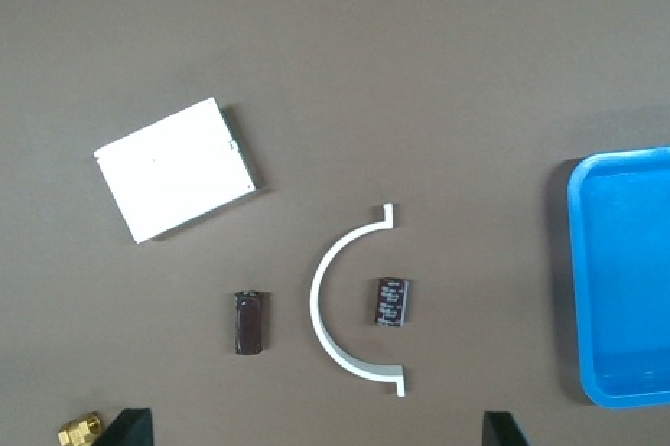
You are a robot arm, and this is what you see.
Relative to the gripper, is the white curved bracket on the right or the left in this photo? right
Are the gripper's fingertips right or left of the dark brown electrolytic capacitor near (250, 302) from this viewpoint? right
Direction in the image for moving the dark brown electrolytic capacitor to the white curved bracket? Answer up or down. down
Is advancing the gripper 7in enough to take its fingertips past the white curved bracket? no
